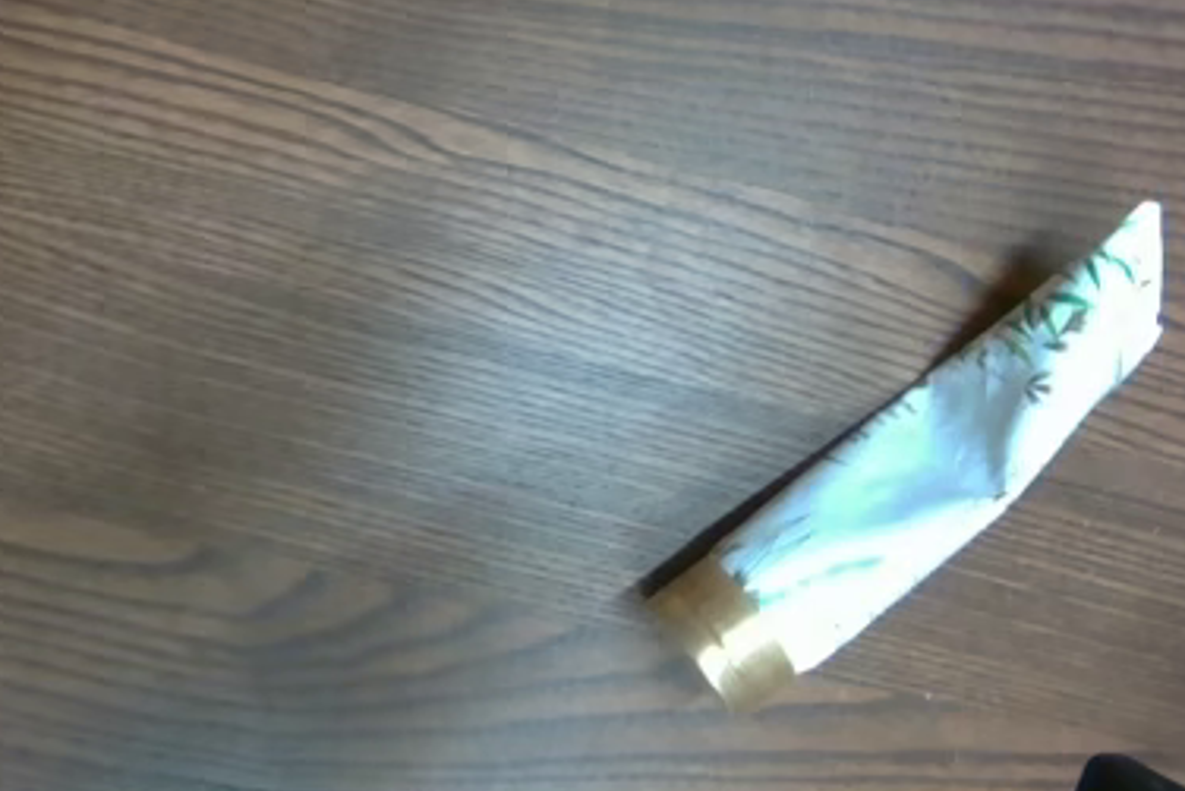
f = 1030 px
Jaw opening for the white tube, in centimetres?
5.0 cm
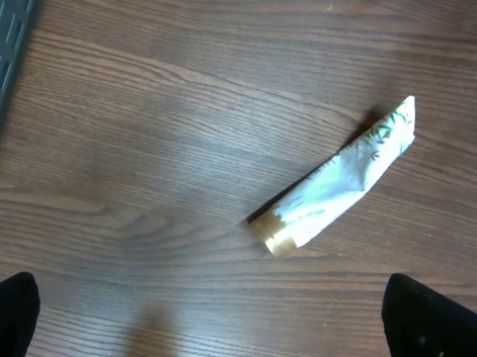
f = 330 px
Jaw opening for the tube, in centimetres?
5.0 cm
